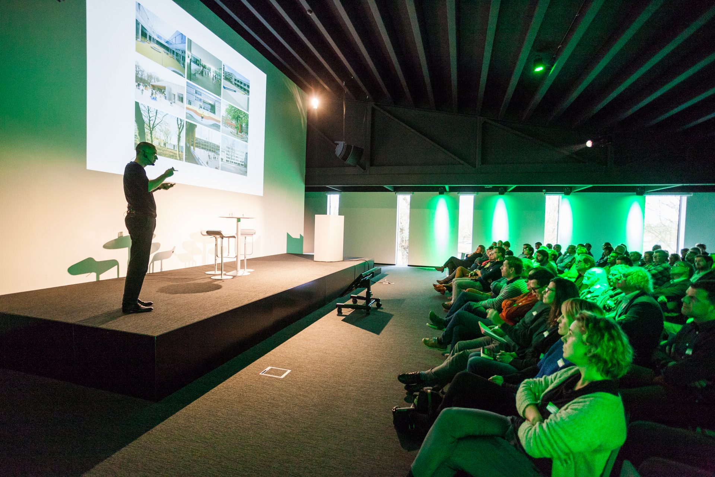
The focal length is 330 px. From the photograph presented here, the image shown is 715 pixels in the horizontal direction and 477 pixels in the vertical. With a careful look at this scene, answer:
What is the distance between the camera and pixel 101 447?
5.52 ft

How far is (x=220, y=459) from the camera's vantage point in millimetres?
1629

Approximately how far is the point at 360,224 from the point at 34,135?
8471 mm

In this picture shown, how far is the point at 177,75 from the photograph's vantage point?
4648 millimetres

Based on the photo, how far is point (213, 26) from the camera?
548 cm

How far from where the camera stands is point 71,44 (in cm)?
349

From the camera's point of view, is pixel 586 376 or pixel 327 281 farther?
pixel 327 281

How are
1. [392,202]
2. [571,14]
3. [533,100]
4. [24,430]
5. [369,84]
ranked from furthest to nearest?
[392,202]
[369,84]
[533,100]
[571,14]
[24,430]

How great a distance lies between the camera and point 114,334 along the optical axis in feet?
7.32

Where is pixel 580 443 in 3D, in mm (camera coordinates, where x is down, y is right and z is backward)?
(663, 723, -1062)

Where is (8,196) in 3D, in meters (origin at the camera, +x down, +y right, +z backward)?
(-0.39, -3.25, -3.05)

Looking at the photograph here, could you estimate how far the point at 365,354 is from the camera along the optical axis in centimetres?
310

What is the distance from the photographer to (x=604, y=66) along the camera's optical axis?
5.06m

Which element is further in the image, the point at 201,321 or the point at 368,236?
the point at 368,236

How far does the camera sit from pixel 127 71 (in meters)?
3.96

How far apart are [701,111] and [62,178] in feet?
32.6

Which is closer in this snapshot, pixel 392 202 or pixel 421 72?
pixel 421 72

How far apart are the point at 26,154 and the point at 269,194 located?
14.5 ft

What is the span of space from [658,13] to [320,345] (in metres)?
5.41

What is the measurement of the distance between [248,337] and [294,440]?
1599mm

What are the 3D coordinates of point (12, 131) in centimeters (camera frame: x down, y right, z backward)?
(-100, -324, -307)

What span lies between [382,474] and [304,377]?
114 cm

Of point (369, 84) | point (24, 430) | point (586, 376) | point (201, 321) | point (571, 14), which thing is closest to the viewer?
point (586, 376)
